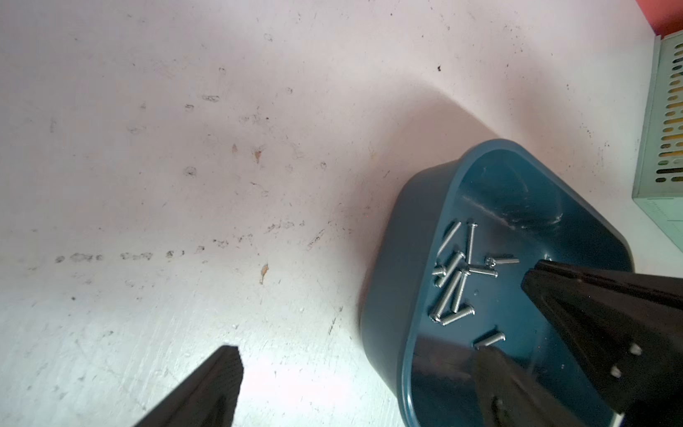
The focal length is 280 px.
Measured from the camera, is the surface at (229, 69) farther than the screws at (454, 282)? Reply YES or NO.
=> NO
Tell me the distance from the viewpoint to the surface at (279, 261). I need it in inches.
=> 6.6 in
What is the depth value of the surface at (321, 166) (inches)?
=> 7.0 in
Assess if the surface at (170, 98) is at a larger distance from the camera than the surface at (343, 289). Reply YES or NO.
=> NO
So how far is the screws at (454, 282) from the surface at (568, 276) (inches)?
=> 3.0 in
